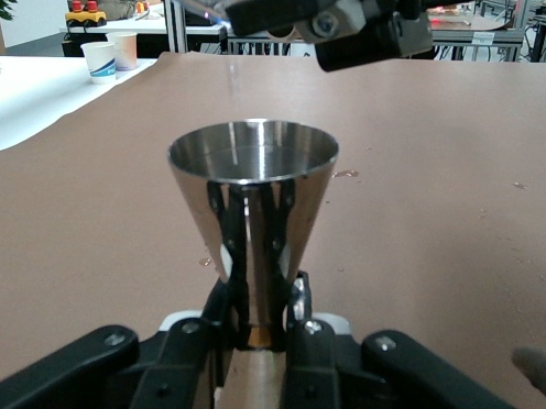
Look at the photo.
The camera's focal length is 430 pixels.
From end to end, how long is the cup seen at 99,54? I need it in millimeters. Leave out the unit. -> 89
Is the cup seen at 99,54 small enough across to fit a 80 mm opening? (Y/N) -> Y
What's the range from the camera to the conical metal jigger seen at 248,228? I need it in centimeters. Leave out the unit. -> 10
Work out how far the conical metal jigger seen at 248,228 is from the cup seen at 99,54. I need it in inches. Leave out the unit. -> 38
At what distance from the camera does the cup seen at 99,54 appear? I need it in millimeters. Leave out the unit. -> 942
